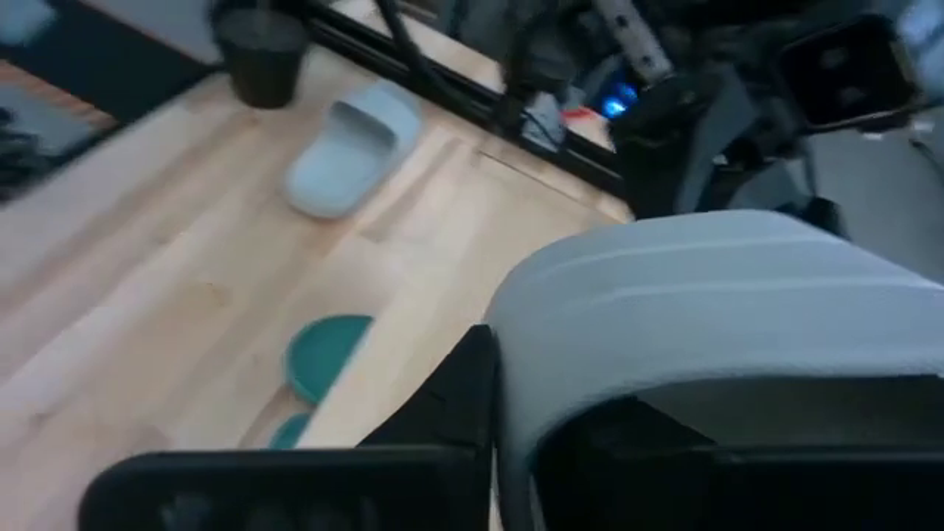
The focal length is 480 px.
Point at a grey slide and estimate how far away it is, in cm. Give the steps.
Location: (362, 146)
Opposite edges: (325, 127), (384, 176)
Span in pixels = √((384 − 325)² + (176 − 127)²) = 77 px
Physical span ≈ 9.9 cm
Distance from the camera = focal length × physical span / span in pixels = 480 × 9.9 / 77 = 61.7 cm
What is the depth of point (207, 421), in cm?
39.6
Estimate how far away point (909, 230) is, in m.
2.618
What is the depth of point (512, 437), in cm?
7.9
